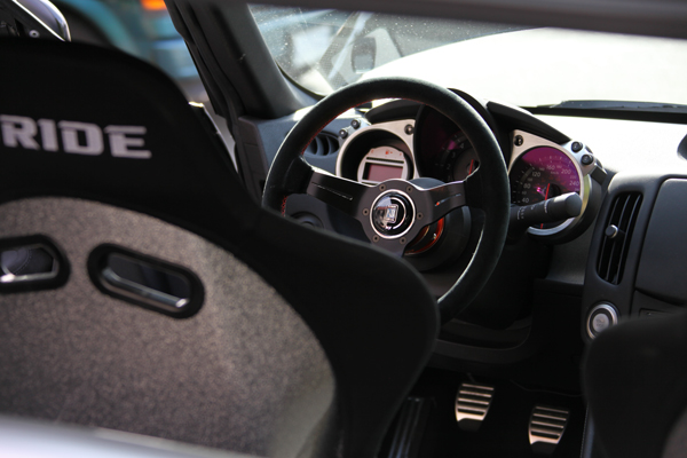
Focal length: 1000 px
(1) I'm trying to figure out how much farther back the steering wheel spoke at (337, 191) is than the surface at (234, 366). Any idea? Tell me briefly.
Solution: Approximately 0.45 meters.
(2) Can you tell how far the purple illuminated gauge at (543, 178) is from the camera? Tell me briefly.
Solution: 1.47 meters from the camera.
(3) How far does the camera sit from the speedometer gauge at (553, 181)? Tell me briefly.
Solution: That's 1.46 meters.
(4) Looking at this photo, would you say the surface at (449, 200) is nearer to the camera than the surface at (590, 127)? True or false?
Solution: true
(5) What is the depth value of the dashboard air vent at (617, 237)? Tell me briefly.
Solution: Roughly 1.38 meters from the viewpoint.
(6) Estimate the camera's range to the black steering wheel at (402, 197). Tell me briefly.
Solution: Estimated at 1.34 meters.
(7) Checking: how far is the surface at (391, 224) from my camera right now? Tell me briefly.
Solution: Somewhere near 1.35 meters.
